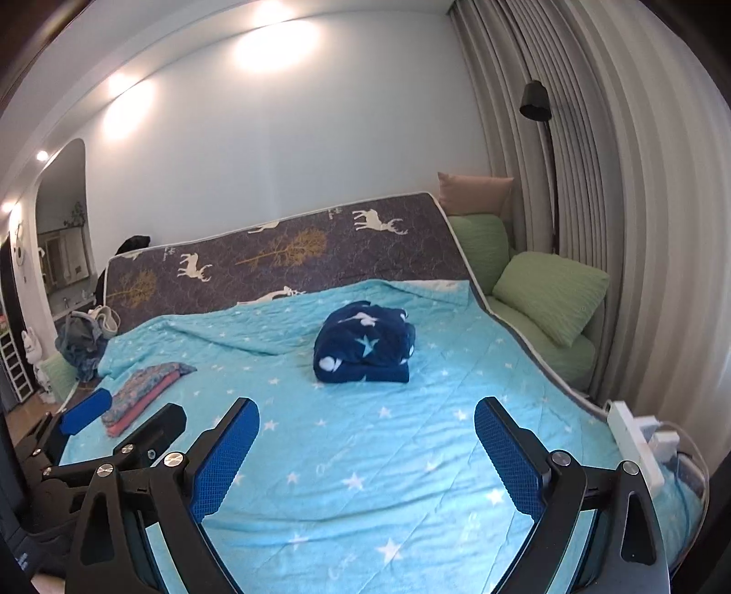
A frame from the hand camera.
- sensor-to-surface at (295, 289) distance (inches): 42
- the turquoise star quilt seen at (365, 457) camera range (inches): 13
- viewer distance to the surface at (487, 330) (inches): 29
